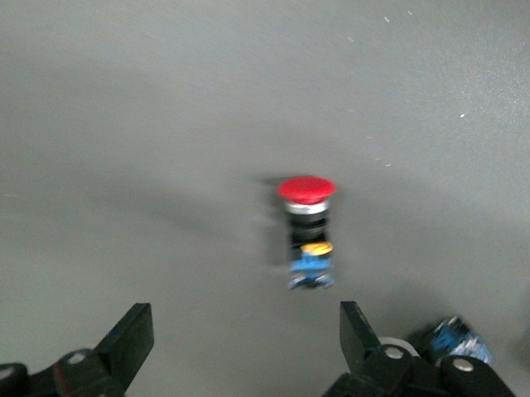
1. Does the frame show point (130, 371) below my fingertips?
yes
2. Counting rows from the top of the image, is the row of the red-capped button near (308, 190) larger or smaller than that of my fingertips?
smaller
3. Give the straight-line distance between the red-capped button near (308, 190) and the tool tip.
roughly 97 mm
